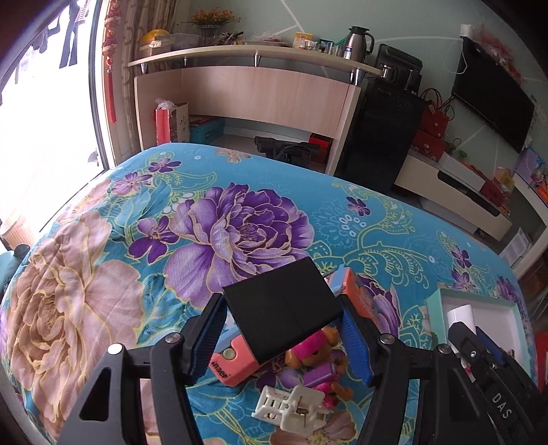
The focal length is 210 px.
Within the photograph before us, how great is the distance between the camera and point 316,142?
1303 mm

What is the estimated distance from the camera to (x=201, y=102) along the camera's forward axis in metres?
1.24

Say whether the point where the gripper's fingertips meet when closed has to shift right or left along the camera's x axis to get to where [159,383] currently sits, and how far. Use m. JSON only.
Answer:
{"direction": "left", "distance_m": 0.038}

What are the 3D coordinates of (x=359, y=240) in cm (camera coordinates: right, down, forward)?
(11.5, -0.1, 28.4)

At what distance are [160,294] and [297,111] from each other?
1.35 meters

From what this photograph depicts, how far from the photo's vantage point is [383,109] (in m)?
0.86

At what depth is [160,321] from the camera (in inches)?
6.66

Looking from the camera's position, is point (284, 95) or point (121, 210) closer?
point (121, 210)

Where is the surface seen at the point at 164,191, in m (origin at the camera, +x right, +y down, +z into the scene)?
(-0.182, -0.080, 0.296)

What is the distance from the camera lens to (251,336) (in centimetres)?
8.9

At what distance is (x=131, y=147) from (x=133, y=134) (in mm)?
108

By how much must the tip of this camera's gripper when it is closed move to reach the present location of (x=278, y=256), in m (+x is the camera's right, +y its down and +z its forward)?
(0.001, -0.017, 0.118)

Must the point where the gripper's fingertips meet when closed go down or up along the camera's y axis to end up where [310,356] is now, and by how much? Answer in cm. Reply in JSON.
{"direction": "down", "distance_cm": 5.5}

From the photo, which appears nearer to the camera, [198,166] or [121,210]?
[121,210]

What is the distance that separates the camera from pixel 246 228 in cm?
27.1

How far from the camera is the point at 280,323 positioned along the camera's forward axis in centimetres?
9.4

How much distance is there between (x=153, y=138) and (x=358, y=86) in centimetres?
127.6

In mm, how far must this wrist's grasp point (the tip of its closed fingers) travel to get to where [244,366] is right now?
69

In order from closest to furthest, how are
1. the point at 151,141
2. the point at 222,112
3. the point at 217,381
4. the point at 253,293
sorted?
1. the point at 253,293
2. the point at 217,381
3. the point at 151,141
4. the point at 222,112

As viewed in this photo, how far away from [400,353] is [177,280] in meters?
0.21

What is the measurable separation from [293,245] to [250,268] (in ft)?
0.21

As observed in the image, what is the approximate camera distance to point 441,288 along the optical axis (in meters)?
0.21

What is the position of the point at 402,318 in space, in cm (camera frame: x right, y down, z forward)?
(15.3, 9.4, 21.2)

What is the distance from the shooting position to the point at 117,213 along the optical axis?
24.2cm

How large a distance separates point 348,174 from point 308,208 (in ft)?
3.41

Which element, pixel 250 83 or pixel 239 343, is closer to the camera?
pixel 239 343

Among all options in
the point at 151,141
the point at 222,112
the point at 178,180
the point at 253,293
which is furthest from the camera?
the point at 222,112
